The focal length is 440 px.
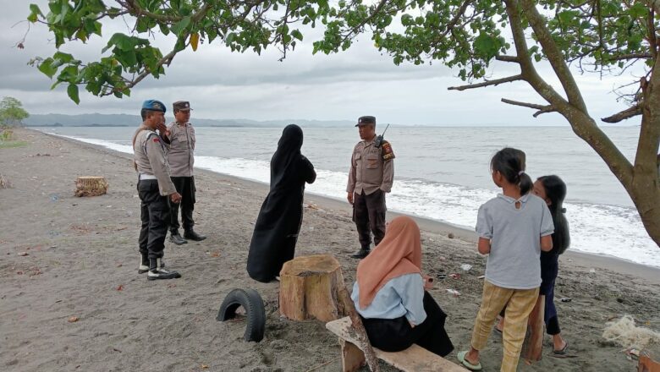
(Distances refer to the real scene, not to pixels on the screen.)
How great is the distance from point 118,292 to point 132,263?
1071mm

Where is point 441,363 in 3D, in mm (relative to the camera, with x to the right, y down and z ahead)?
(734, 1174, 2912)

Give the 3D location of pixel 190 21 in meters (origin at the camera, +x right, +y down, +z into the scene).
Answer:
(-0.85, -1.01, 2.71)

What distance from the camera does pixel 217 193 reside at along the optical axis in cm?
1368

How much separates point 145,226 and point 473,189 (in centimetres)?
1402

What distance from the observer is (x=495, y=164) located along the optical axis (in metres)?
3.05

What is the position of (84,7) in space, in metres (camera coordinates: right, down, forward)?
(-1.33, -0.97, 2.40)

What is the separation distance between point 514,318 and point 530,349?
69 cm

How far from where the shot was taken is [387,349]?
10.1 ft

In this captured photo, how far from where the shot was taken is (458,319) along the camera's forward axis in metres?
4.52

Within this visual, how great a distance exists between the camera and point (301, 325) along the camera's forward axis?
420 cm

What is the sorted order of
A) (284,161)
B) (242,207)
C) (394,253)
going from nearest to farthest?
(394,253) < (284,161) < (242,207)

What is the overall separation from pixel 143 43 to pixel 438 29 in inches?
160

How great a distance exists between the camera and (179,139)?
6.69m

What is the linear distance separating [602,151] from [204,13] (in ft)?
10.1

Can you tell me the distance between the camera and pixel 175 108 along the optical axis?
21.7 ft

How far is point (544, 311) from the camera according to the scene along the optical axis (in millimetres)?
3652

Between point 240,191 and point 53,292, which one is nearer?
point 53,292

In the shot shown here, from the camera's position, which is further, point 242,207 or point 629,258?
point 242,207

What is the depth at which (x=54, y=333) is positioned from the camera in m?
4.04

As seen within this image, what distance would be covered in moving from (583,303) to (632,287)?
1630 mm

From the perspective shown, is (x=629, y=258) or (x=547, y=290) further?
(x=629, y=258)

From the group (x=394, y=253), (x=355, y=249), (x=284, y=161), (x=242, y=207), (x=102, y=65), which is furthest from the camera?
(x=242, y=207)
